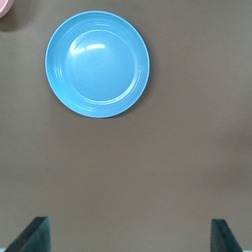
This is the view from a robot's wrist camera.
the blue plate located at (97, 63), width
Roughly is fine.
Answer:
20 centimetres wide.
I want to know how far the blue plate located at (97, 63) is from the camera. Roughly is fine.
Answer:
Approximately 54 centimetres.
